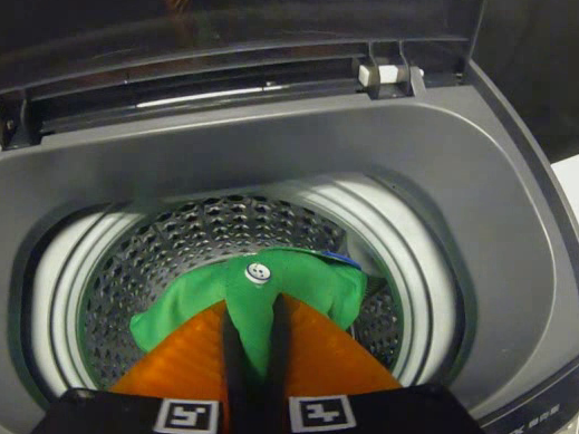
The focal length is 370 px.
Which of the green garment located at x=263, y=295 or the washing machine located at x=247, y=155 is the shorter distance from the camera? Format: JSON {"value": "green garment"}
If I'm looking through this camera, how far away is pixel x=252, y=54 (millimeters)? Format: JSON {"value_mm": 180}
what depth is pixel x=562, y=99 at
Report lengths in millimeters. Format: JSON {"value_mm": 773}
